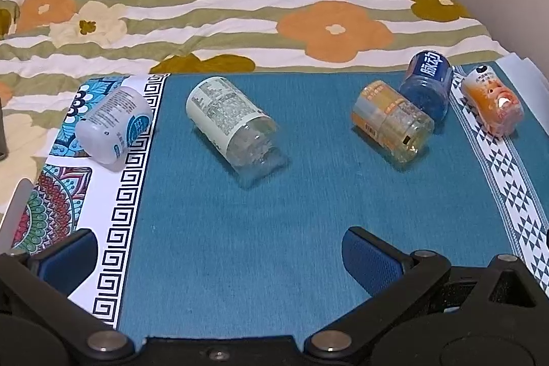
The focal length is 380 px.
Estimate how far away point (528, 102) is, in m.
0.428
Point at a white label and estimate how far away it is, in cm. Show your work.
Location: (219, 108)
Opposite edges: (200, 129), (241, 91)
Span in pixels = sqrt((241 - 200)^2 + (129 - 91)^2) = 56 px
True span: about 5.9 cm
Depth = focal length * true span / span in pixels = 380 * 5.9 / 56 = 40.0 cm
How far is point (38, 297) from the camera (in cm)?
7.2
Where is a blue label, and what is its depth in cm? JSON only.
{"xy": [431, 64], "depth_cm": 41.0}
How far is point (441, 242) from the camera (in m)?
0.321
